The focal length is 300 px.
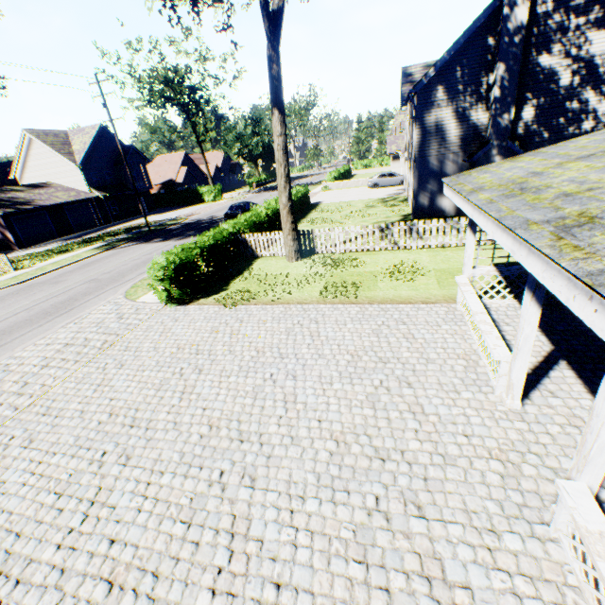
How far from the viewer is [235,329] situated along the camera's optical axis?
369 inches

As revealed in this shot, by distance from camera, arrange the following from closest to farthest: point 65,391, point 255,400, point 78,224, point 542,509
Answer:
point 542,509 < point 255,400 < point 65,391 < point 78,224

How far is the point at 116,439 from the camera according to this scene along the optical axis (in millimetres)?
6008

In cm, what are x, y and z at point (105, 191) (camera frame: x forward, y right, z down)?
(3719, -2423, -1365)

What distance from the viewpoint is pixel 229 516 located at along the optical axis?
4.39m

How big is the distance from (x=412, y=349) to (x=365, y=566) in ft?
15.2

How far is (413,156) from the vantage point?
17812 mm

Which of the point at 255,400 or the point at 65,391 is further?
the point at 65,391

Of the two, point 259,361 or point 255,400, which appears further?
point 259,361

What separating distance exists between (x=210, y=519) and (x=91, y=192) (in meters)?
43.0

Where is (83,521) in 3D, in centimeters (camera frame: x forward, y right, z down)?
(461, -334, 334)

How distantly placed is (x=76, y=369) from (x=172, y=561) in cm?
671

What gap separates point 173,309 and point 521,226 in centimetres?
1090

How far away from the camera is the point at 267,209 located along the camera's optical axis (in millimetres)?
19594

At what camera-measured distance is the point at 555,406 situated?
532 centimetres

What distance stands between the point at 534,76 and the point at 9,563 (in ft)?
78.9

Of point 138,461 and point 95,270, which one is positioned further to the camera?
point 95,270

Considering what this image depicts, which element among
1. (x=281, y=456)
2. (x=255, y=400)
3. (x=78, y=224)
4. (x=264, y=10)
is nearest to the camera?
(x=281, y=456)

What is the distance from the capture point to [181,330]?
9.81 metres

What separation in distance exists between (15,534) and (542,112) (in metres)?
23.9

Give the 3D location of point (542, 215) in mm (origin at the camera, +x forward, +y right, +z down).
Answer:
(3525, 2793, -1019)

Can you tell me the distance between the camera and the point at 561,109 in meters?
15.3

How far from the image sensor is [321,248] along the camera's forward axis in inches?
630
